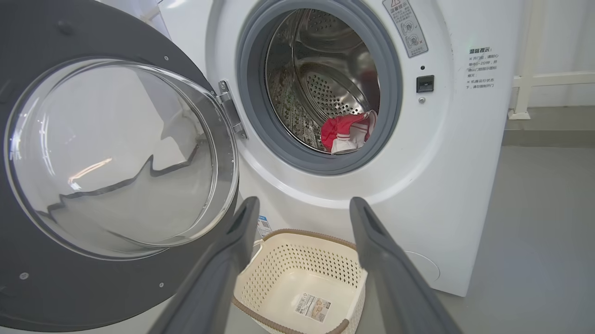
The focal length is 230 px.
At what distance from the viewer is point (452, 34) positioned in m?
0.248

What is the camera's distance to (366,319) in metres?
0.472

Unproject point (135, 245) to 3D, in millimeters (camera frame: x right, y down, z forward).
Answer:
(-222, 110, 305)

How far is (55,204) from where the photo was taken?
9.31 inches

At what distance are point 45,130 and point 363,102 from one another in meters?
0.687

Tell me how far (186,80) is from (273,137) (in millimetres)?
209

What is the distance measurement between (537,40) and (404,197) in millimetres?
797

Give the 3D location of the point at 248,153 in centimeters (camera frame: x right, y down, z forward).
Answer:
(-12.0, -3.2, 56.7)

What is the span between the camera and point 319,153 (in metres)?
0.540

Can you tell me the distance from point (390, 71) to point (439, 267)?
0.383 metres

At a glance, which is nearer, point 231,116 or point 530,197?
point 231,116

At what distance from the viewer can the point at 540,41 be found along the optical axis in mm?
674

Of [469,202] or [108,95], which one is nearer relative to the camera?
[108,95]

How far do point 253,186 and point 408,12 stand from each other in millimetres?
497

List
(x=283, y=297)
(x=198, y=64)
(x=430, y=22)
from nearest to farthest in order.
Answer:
1. (x=430, y=22)
2. (x=198, y=64)
3. (x=283, y=297)

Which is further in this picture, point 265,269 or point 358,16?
point 265,269

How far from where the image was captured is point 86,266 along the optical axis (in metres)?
0.257

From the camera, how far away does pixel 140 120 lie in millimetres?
324

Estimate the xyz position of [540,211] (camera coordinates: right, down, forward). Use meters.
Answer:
(0.669, 0.124, 0.586)

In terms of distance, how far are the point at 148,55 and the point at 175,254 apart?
12.59 inches

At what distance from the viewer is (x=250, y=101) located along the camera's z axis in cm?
48.5

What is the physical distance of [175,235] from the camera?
346 millimetres

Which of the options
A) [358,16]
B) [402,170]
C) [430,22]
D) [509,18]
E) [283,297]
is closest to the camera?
[509,18]
